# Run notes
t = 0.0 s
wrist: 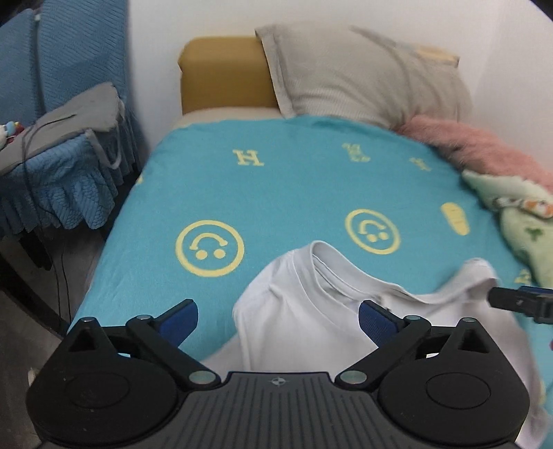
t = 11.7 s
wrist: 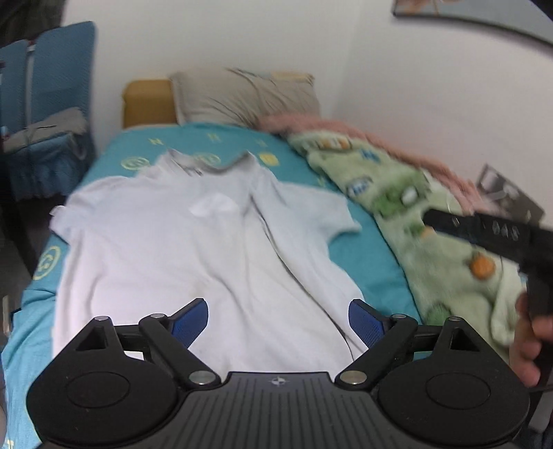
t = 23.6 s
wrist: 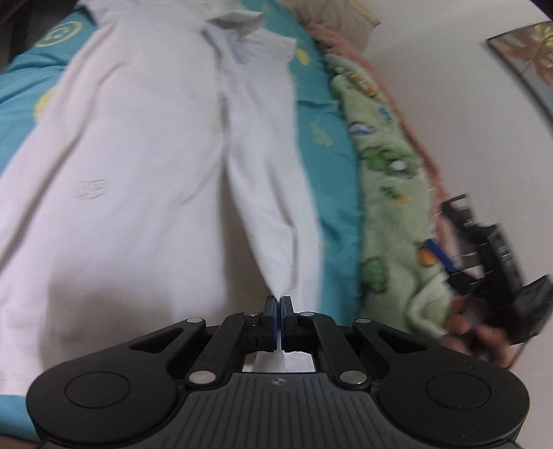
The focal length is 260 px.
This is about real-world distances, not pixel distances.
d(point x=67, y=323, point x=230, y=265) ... 0.157 metres
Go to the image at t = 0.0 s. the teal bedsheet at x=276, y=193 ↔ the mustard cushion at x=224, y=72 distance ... 0.438 metres
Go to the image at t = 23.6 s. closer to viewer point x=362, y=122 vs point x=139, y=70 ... point x=139, y=70
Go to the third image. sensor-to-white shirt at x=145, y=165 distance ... 0.202 metres
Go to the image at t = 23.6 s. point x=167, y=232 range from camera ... 0.205 metres
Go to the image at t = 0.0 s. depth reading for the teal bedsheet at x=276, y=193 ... 0.264 metres
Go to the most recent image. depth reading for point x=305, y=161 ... 0.448 metres
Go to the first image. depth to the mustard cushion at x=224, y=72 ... 0.501 metres
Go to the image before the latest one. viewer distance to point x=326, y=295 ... 0.348 metres
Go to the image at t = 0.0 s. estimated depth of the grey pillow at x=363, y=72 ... 0.448 metres
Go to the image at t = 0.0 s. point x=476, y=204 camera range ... 0.332 metres
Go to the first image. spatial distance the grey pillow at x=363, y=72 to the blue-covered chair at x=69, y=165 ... 0.657 metres
